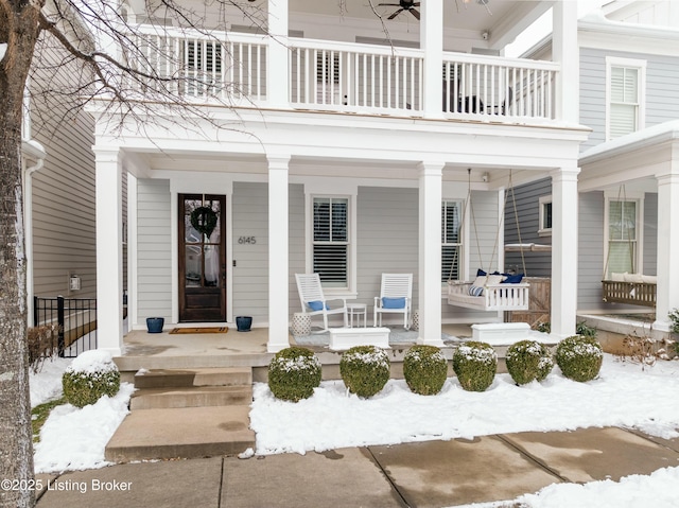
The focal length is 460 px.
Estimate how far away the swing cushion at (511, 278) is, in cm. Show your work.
Edges: (503, 279), (523, 279)
True span ≈ 31.6 cm
Span in pixels = 523 − 503 = 20 px
Distance = focal length × true span / span in pixels = 460 × 31.6 / 20 = 726.8 cm
